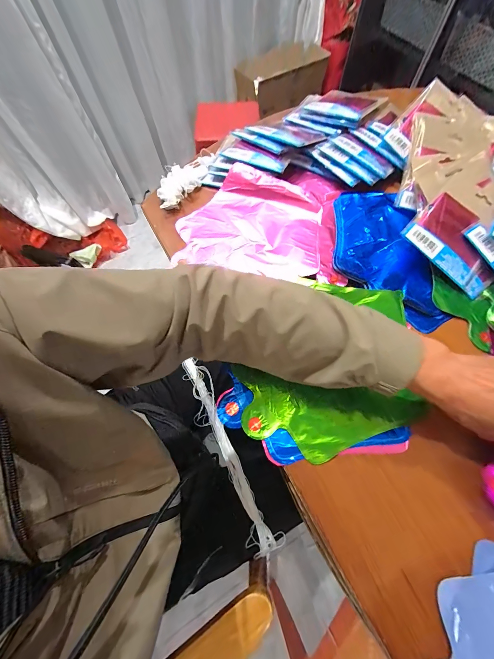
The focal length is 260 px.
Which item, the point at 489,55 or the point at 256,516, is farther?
the point at 489,55

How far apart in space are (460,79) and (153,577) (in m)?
1.989

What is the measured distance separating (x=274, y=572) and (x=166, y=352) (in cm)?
112.4

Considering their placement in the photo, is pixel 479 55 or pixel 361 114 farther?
pixel 479 55

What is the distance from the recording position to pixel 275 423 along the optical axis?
31.0 cm

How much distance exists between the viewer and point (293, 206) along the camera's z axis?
1.431 ft

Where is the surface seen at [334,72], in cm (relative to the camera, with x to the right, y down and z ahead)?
(53.1, -156.0, 157.8)

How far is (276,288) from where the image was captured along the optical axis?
23.9 centimetres

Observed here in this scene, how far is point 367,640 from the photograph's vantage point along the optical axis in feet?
1.581

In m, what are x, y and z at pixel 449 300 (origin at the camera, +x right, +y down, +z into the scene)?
(0.292, -0.042, 0.375)

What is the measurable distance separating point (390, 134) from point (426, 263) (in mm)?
248

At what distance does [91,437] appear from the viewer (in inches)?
8.57

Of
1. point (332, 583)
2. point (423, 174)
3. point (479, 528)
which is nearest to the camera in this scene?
point (479, 528)

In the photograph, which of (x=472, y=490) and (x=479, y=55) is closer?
(x=472, y=490)

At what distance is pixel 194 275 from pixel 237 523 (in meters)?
0.489

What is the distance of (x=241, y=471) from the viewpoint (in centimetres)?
54.7

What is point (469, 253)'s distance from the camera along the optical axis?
1.218ft

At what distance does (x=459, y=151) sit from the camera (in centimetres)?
43.9

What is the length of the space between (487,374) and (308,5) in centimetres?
219.3

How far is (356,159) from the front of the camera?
17.86 inches

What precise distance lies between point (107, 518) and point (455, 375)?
0.356 m

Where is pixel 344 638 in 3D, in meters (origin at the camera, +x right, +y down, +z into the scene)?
(0.186, 0.589, 0.495)

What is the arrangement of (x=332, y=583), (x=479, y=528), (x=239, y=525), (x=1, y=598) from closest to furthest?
(x=1, y=598), (x=479, y=528), (x=239, y=525), (x=332, y=583)
